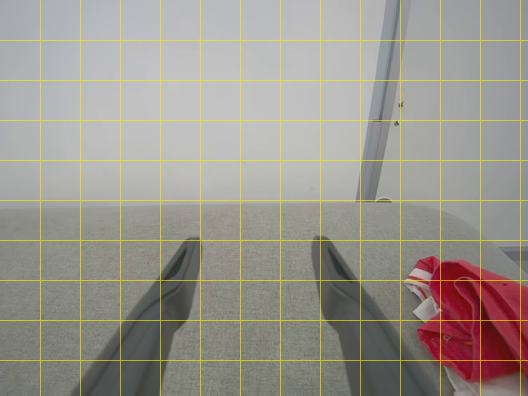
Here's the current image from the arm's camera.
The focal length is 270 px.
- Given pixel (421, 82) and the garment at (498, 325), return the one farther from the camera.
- pixel (421, 82)
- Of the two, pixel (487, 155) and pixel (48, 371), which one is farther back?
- pixel (487, 155)
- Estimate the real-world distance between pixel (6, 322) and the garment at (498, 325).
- about 38.7 cm
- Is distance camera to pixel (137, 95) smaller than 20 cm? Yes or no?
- no
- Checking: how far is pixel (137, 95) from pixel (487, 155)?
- about 76.4 cm
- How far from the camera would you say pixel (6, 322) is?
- about 23.0 cm
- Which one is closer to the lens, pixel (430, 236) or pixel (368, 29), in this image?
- pixel (430, 236)
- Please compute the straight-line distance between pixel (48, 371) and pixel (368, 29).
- about 63.2 cm
